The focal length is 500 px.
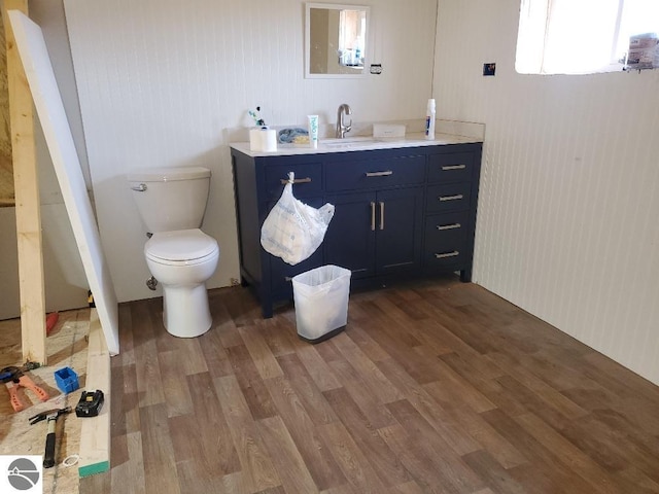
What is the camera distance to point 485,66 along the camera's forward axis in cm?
284

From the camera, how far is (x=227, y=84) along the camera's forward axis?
2816 millimetres

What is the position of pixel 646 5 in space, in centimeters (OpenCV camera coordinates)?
(132, -100, 210)

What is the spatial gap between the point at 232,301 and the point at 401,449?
1.49 metres

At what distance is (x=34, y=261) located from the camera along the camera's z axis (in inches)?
87.5

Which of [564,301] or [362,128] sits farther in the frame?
[362,128]

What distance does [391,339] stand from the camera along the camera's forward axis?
2.52 metres

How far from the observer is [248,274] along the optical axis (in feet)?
9.70

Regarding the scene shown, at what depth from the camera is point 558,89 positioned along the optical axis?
2.42 meters

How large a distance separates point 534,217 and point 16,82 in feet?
8.32

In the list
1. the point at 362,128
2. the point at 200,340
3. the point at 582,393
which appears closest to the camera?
the point at 582,393

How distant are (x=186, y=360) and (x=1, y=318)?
45.3 inches

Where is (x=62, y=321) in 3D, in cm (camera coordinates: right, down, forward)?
(-141, 39, 266)

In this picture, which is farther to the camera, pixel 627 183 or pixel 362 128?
pixel 362 128

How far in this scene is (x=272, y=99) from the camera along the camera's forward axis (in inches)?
116

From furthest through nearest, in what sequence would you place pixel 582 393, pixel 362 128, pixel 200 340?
pixel 362 128 → pixel 200 340 → pixel 582 393

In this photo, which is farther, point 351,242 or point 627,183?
point 351,242

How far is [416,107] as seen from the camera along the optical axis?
130 inches

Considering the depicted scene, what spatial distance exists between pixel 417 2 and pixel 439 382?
230cm

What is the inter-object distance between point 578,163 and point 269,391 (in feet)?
5.77

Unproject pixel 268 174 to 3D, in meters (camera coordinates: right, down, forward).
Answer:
(-0.30, -0.36, 2.50)

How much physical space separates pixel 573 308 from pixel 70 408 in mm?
2313

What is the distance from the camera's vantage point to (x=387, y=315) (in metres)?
2.77
